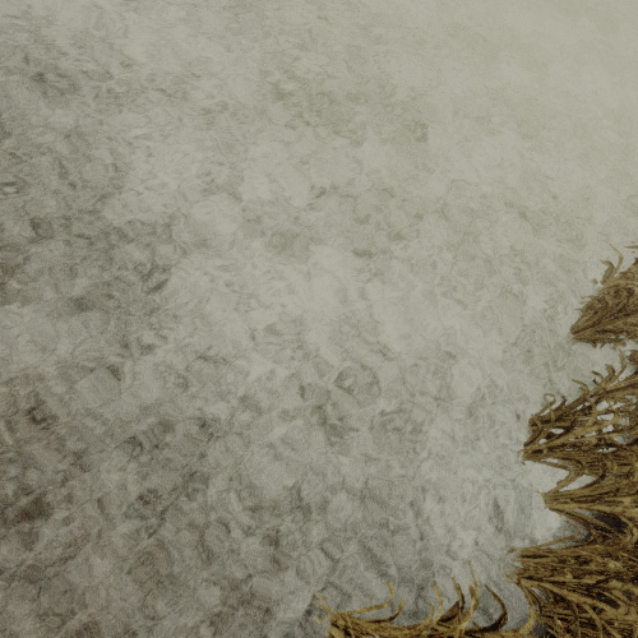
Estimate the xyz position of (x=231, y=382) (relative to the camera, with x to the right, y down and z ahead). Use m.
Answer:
(-0.90, 0.64, 4.11)

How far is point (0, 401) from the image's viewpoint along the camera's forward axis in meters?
3.24

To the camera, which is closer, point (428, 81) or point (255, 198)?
point (255, 198)

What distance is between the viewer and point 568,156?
29.2 ft

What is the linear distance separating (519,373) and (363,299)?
241 cm

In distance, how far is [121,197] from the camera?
444 cm

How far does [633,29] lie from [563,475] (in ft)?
52.9

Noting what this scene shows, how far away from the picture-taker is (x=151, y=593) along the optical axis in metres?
3.16

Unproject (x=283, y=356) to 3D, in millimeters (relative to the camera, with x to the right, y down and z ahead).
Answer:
(-399, 411, 4464)

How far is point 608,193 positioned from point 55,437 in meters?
10.4

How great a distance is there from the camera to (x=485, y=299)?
6.11 meters

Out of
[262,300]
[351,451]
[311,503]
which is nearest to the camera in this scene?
[311,503]

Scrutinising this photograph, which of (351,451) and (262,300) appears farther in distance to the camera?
(262,300)

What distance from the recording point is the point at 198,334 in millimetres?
4169

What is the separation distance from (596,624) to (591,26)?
15.8 m

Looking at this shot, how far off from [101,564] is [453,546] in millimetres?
3344

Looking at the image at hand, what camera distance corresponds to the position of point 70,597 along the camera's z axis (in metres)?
2.95

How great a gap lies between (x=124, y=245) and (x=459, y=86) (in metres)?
7.59

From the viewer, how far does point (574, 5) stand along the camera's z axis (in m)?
13.2

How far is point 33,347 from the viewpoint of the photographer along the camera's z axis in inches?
137

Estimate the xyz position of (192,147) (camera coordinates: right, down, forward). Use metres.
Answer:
(-1.65, -2.22, 5.12)

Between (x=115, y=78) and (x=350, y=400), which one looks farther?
(x=115, y=78)

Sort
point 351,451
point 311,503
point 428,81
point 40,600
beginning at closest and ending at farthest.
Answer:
point 40,600 < point 311,503 < point 351,451 < point 428,81
